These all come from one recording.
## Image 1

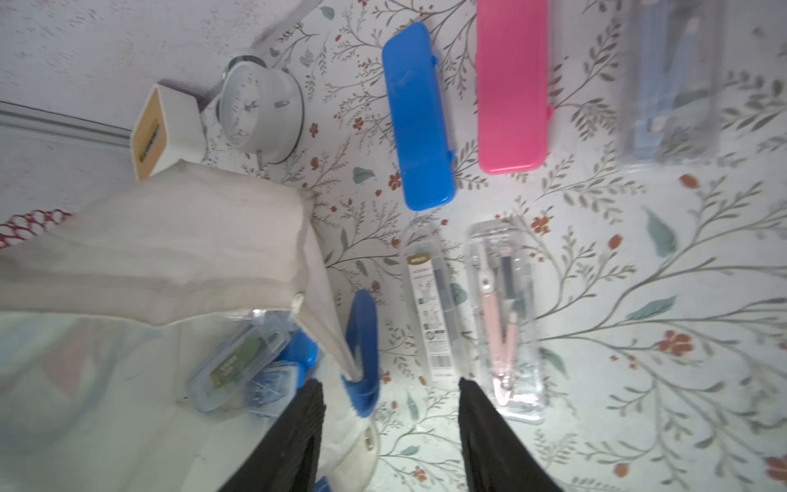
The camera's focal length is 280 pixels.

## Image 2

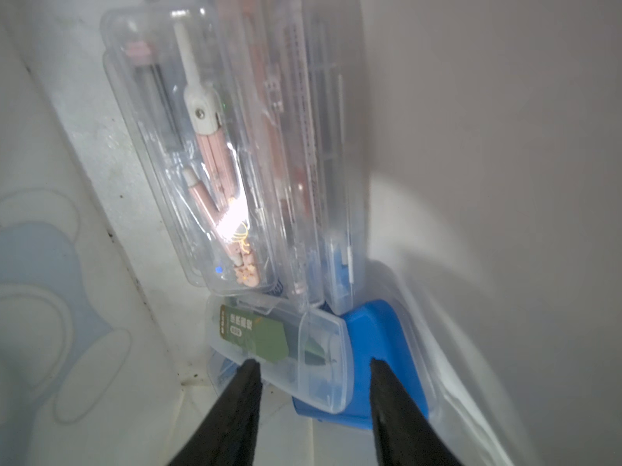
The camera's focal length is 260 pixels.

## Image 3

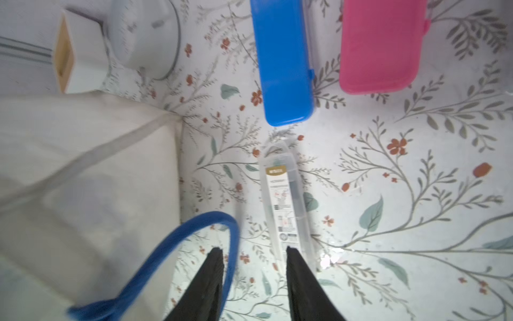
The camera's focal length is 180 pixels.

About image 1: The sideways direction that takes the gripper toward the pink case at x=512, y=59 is right.
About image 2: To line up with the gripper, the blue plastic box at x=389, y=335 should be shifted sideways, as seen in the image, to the left.
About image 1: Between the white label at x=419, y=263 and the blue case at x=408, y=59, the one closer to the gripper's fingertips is the white label.
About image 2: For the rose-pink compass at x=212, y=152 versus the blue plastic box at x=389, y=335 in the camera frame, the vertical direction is up.
